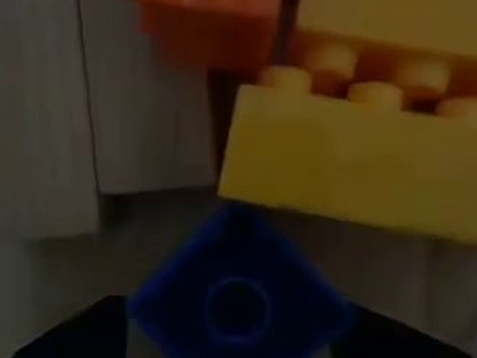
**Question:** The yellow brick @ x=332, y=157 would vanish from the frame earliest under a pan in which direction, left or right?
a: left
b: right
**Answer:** a: left

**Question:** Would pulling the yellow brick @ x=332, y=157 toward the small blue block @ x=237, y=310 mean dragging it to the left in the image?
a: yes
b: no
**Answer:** a: yes

